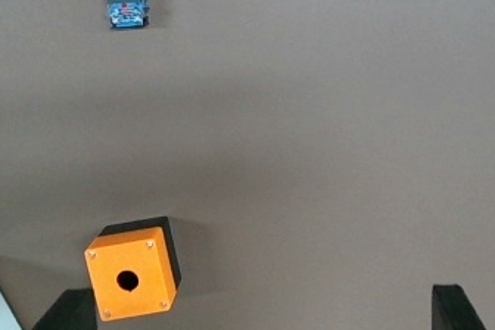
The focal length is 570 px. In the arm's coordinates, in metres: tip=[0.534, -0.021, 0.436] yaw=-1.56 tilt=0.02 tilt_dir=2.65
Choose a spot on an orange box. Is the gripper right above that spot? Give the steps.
Orange box: pixel (130, 260)
Going straight down, the gripper lands at: (292, 89)
Gap right in the image ≈ -0.163 m
Gap up in the image ≈ -0.160 m
Image right, in the arm's axes = (cos(yaw), sin(yaw)) = (cos(-1.56), sin(-1.56)) = (0.011, -1.000)
Image up, in the arm's axes = (-sin(yaw), cos(yaw)) = (1.000, 0.011)
Move = gap right × image right + gap up × image up = -0.163 × (0.011, -1.000) + (-0.160) × (1.000, 0.011) = (-0.162, 0.161) m
Target = tip + move = (0.534, -0.021) + (-0.162, 0.161) = (0.372, 0.140) m
Distance to move = √((-0.162)² + 0.161²) = 0.228 m
Lined up (within 0.02 m)? 0.228 ≥ 0.02, so no
